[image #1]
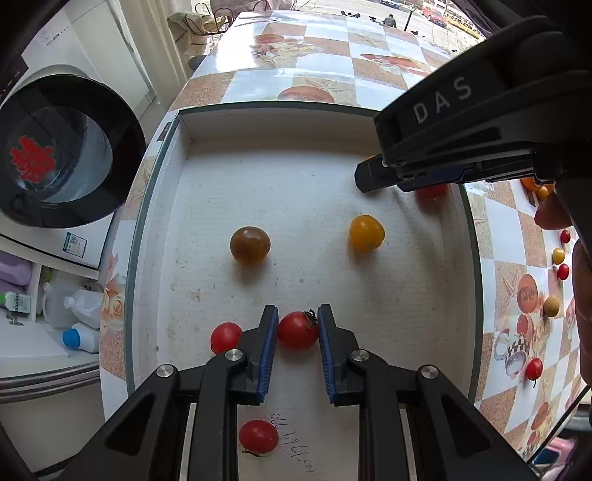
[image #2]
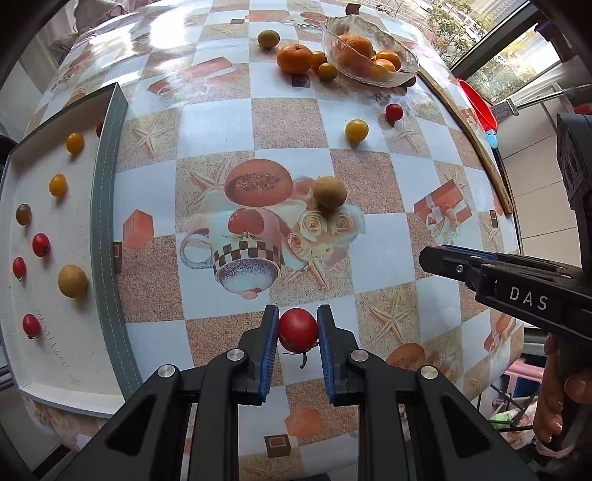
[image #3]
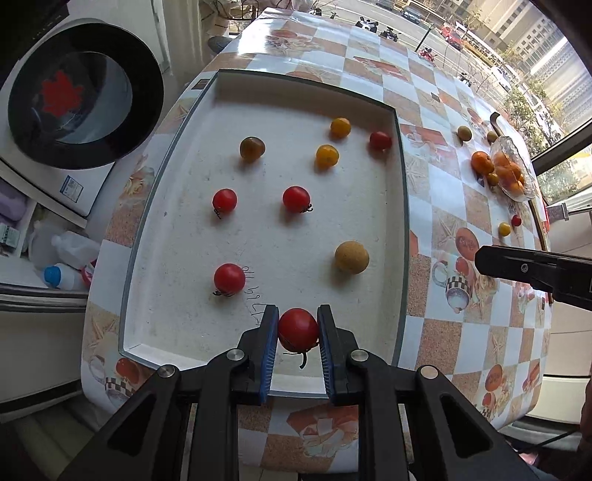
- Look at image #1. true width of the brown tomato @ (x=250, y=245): 0.022 metres.
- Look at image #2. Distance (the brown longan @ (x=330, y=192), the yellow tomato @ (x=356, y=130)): 0.075 metres.
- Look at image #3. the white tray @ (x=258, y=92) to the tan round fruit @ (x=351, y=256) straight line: 0.210 metres.
